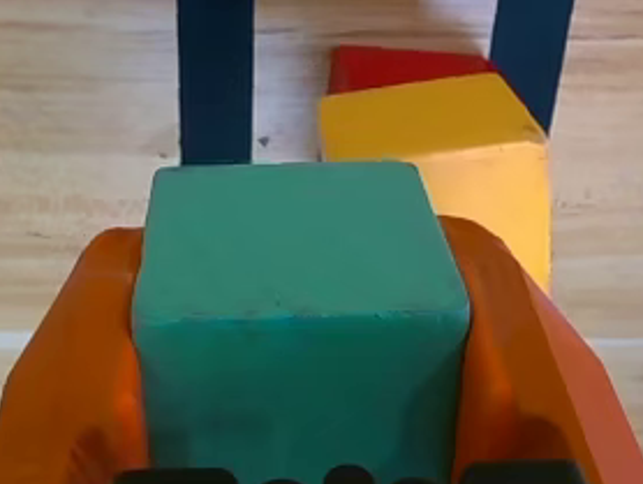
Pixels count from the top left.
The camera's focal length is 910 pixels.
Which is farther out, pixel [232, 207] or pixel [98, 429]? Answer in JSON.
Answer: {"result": "pixel [232, 207]"}
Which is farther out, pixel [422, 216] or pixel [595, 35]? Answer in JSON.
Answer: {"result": "pixel [595, 35]"}
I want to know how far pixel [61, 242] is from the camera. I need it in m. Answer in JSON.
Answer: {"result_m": 0.260}
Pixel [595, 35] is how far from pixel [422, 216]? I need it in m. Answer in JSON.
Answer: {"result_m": 0.133}
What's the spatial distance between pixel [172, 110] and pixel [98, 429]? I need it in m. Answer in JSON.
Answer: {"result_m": 0.153}
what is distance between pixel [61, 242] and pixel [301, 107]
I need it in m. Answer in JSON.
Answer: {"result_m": 0.080}
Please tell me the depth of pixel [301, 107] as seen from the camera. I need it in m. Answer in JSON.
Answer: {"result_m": 0.247}
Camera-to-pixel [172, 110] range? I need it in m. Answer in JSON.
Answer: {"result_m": 0.243}
